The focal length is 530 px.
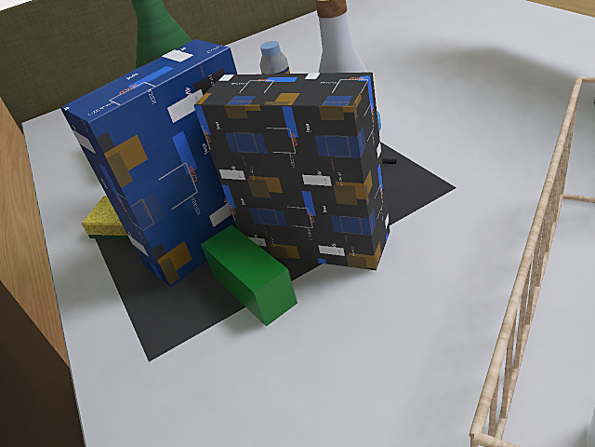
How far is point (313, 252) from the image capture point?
0.56 metres

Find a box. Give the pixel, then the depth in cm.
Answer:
(158, 155), 51.6 cm

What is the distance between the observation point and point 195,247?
1.939 ft

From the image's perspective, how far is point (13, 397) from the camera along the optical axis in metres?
0.94

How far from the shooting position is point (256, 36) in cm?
113.5

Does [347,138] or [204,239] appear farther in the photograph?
[204,239]

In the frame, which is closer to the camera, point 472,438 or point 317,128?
point 472,438

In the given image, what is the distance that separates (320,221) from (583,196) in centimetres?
28.3

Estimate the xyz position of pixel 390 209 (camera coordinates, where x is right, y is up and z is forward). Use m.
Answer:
(0.108, 0.016, 0.617)

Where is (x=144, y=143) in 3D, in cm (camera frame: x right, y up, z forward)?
(-14.4, 7.5, 50.1)

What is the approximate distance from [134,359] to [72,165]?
45.0 centimetres

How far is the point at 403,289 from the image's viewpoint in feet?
1.71

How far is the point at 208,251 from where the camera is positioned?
0.55 meters

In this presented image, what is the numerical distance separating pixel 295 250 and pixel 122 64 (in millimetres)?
701

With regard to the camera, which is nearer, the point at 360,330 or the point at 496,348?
the point at 496,348

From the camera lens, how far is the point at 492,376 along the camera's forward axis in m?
0.28

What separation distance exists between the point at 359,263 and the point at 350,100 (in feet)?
0.60

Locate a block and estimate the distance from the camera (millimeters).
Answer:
[250, 274], 508 millimeters

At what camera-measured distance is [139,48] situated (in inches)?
22.52
